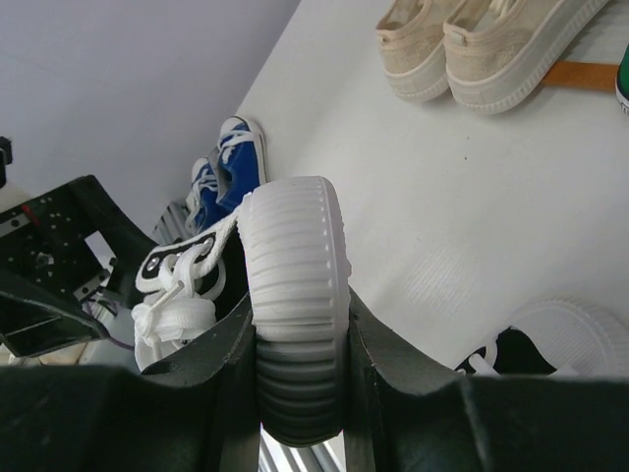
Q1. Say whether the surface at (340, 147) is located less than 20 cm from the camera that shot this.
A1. no

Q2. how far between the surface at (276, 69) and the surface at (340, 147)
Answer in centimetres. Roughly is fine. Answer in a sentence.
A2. The direct distance between the surface at (276, 69) and the surface at (340, 147) works out to 31 cm.

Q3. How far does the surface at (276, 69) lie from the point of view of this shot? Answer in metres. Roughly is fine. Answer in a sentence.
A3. The surface at (276, 69) sits 0.75 m from the camera.

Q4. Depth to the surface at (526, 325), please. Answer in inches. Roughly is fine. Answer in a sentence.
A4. Relative to the camera, the surface at (526, 325) sits at a depth of 11 in.

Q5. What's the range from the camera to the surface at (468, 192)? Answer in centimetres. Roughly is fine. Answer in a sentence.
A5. From the viewpoint of this photo, the surface at (468, 192) is 39 cm away.

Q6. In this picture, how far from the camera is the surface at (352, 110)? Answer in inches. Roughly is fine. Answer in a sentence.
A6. The range from the camera to the surface at (352, 110) is 22 in.

